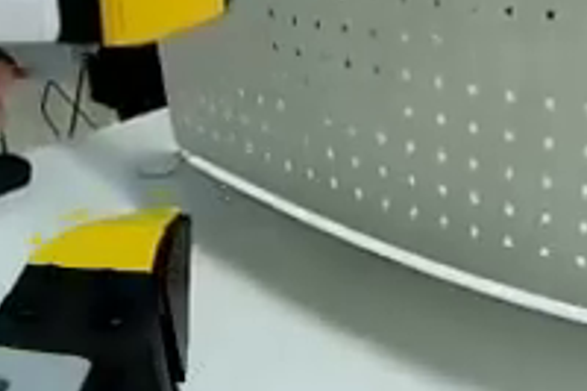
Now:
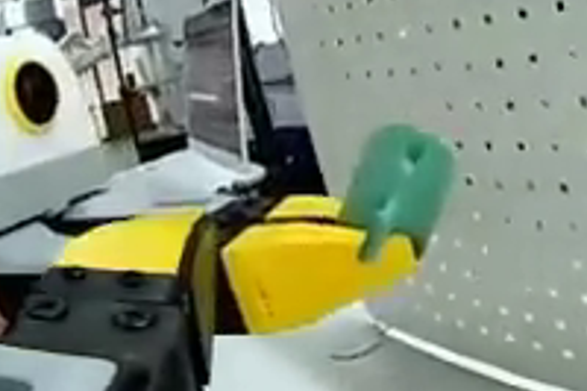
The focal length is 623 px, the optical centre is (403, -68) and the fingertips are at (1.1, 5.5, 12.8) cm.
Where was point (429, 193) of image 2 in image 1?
out of view
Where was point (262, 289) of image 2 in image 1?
[121, 5]
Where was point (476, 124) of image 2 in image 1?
out of view
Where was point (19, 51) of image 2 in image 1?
out of view
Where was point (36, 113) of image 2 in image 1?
out of view
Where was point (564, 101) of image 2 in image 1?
out of view
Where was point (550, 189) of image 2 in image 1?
[335, 29]
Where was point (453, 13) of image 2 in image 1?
out of view
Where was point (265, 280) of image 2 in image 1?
out of view
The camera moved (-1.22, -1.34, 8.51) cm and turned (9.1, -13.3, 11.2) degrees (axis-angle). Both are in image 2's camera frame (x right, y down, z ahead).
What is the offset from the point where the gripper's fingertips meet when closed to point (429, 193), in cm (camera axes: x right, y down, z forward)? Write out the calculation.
In image 1: out of view, so can't triangulate
Depth ≈ 16.9 cm
Right of the camera ≈ 0.7 cm
Down from the camera ≈ 7.5 cm
From the fingertips = (right, down, depth) - fingertips = (0.7, 7.5, 16.9) - (1.1, 5.5, 12.8) = (-0.4, 2.0, 4.1) cm
Between the fingers? no
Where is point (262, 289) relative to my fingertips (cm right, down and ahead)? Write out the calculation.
In image 1: (121, 5)
Lens distortion: too large to triangulate
Depth ≈ 14.3 cm
Right of the camera ≈ -3.8 cm
Down from the camera ≈ 9.5 cm
From the fingertips = (right, down, depth) - fingertips = (-3.8, 9.5, 14.3) - (1.1, 5.5, 12.8) = (-4.9, 4.0, 1.5) cm
Between the fingers? no
